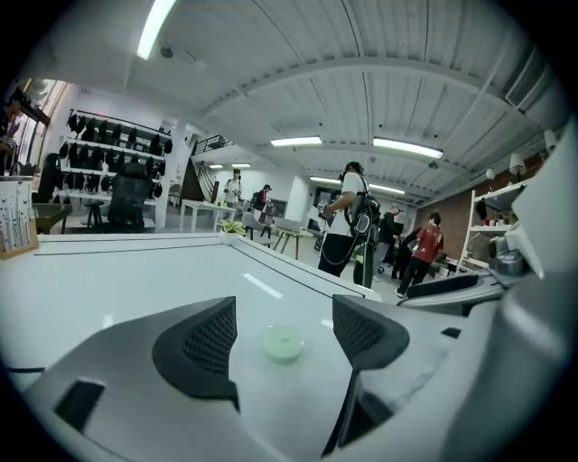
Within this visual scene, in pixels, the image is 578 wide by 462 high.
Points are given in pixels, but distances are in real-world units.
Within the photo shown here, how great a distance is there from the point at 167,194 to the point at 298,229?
113.92 inches

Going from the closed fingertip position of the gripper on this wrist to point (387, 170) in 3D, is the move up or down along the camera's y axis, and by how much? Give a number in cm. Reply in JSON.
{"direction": "up", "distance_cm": 184.4}

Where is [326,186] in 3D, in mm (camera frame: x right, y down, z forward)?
(1605, -1790, 5267)

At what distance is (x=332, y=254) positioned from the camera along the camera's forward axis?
1.068 m

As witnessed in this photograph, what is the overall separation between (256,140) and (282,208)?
2.504 meters

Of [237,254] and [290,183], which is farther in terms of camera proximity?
[290,183]

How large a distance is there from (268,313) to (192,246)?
11.05 inches

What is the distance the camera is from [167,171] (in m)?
2.165

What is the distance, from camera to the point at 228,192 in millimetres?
3456

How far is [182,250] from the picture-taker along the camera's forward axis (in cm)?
29.1

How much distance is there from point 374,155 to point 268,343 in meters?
3.779

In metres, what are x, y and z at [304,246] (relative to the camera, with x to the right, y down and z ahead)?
(0.559, 0.518, 4.213)

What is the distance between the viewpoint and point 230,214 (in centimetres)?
251.0

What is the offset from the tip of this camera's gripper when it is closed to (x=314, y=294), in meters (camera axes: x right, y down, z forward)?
(0.050, 0.081, 0.155)

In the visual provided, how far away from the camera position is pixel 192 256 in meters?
0.280

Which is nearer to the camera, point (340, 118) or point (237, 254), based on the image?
point (237, 254)

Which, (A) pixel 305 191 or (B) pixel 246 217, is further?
(A) pixel 305 191

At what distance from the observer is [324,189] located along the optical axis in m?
5.181

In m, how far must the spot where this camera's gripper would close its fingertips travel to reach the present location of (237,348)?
0.100

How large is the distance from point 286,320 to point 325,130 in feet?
11.271

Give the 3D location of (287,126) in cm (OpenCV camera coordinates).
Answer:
(1.8, -243.3, 274.2)

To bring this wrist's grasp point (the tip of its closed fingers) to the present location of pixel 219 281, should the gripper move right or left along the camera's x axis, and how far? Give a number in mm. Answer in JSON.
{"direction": "left", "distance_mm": 133}

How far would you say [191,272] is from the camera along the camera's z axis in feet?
0.738

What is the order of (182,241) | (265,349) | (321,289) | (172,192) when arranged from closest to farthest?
(265,349) → (321,289) → (182,241) → (172,192)

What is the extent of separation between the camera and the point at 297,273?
0.346 m

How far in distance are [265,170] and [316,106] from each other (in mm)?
3489

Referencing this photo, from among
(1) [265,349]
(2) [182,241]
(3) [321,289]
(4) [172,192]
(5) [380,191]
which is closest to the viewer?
(1) [265,349]
